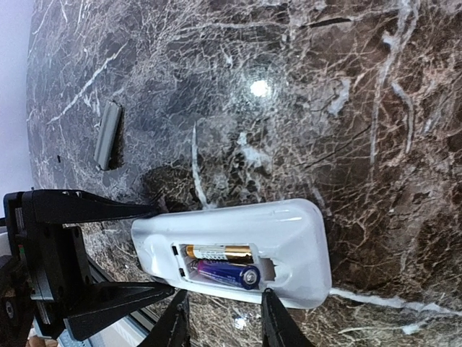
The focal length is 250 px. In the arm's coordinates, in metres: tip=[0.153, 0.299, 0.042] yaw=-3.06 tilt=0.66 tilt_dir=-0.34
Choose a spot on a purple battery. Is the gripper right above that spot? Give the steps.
Purple battery: at (242, 276)
Going straight down, the gripper lands at: (241, 285)
Offset right in the picture ≈ 0.001 m
Offset up in the picture ≈ 0.005 m
Picture right, in the arm's axes = (cos(yaw), sin(yaw)) = (cos(-3.06), sin(-3.06)) = (-0.997, -0.082)
Picture up, in the arm's axes = (-sin(yaw), cos(yaw)) = (0.082, -0.997)
Move = offset right * picture right + offset up * picture up = 0.001 * (-0.997, -0.082) + 0.005 * (0.082, -0.997) = (-0.001, -0.005) m
Goal = tip + move = (0.153, 0.299) + (-0.001, -0.005) = (0.152, 0.294) m
Length of the move = sqrt((-0.001)^2 + (-0.005)^2) = 0.005 m
Lined up (within 0.02 m)? 0.005 < 0.02, so yes
